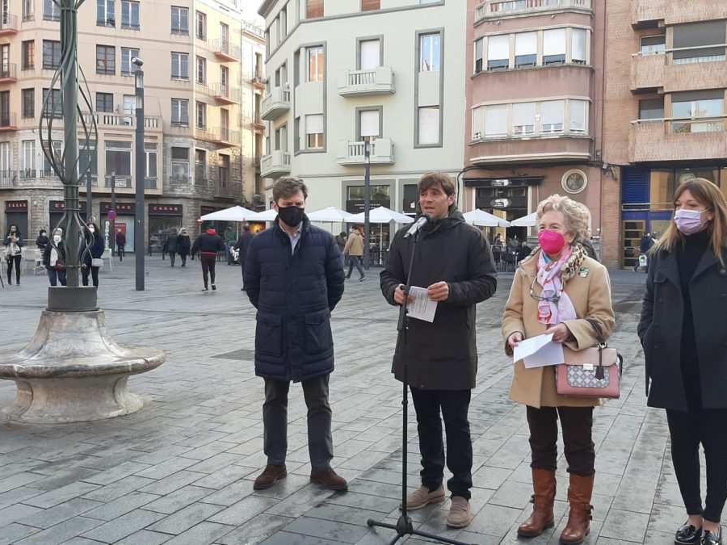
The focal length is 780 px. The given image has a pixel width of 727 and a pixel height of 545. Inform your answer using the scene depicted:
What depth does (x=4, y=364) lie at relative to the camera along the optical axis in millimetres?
6081

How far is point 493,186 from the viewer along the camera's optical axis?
3382cm

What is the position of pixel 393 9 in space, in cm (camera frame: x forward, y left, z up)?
(3582, -140, 1216)

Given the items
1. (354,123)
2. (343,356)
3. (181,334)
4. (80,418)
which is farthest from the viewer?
(354,123)

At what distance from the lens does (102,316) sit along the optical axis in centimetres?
659

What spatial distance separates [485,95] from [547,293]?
100.0 feet

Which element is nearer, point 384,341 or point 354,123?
point 384,341

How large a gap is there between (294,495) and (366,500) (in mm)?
430

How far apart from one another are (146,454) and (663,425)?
156 inches

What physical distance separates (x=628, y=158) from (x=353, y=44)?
45.5 feet

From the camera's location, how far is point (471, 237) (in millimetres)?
4175

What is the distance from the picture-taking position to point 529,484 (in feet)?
15.4

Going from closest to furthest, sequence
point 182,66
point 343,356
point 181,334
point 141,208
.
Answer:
1. point 343,356
2. point 181,334
3. point 141,208
4. point 182,66

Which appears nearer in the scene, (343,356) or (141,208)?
(343,356)

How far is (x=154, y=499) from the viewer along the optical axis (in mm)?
4483

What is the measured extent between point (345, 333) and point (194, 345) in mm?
2379

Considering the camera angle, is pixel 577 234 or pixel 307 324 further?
pixel 307 324

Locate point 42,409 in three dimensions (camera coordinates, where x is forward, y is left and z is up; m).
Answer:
(6.26, 2.54, -1.09)

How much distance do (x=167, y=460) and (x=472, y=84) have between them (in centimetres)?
3080

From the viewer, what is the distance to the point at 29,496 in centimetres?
455

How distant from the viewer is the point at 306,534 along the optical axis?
3.95 meters

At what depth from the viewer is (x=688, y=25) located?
100ft

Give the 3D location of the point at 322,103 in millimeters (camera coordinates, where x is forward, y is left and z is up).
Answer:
(37677, 1964, 8169)
